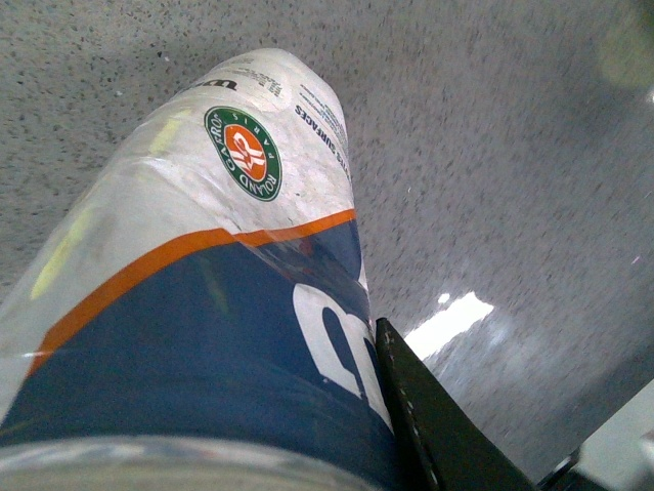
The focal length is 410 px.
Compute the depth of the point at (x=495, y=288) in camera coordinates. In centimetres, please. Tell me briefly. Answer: Close to 29.8 centimetres.
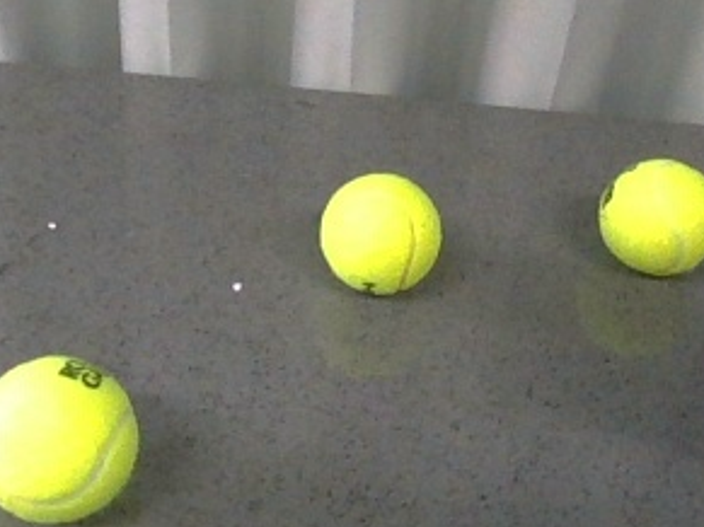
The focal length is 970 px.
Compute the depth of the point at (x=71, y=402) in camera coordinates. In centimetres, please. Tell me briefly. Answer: Close to 38.3 centimetres.
